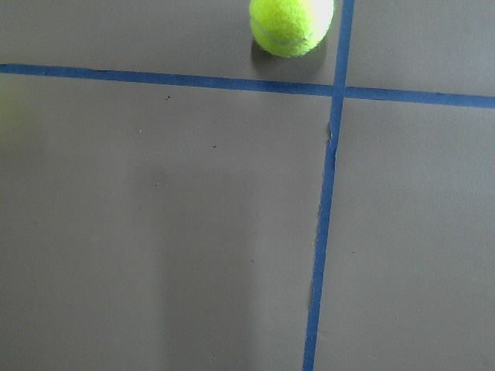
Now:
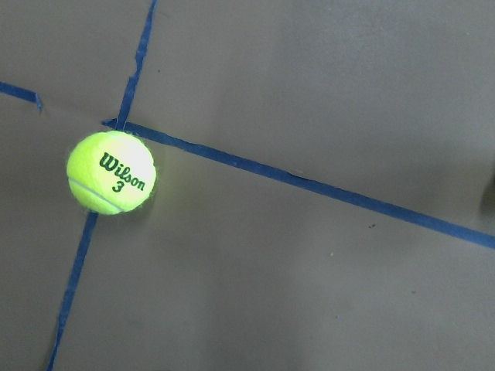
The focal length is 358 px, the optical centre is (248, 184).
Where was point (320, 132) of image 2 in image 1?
[107, 27]
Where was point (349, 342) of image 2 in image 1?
[173, 204]
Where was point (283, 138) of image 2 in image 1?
[78, 40]
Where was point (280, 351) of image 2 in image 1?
[118, 227]
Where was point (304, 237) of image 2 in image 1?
[115, 122]
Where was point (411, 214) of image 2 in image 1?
[197, 79]
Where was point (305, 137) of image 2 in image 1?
[96, 34]
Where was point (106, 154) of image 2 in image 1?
out of view
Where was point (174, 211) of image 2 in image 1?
[3, 128]
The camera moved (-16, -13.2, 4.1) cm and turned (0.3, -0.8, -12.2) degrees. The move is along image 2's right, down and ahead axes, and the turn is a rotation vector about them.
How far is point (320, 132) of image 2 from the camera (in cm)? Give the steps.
Match in image 1: (107, 27)
Lens distortion: small
Corrected for the turn = (107, 27) rotated by (-0.3, 0.8, 12.2) degrees = (149, 4)
Disparity in x = 149 - 320 = -171 px
Pixels from centre = 149 - 248 = -99 px
Depth = (focal length * move right - pixels from centre * move ahead) / disparity = (358 * (-16) - (-99) * 4.1) / (-171) = (-5728 - (-405.9)) / (-171) = -5322.1 / (-171) = 31.1 cm
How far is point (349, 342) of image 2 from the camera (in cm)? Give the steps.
Match in image 1: (173, 204)
Lens distortion: small
Corrected for the turn = (173, 204) rotated by (-0.3, 0.8, 12.2) degrees = (175, 190)
Disparity in x = 175 - 349 = -174 px
Pixels from centre = 175 - 248 = -73 px
Depth = (focal length * move right - pixels from centre * move ahead) / disparity = (358 * (-16) - (-73) * 4.1) / (-174) = (-5728 - (-299.3)) / (-174) = -5428.7 / (-174) = 31.2 cm
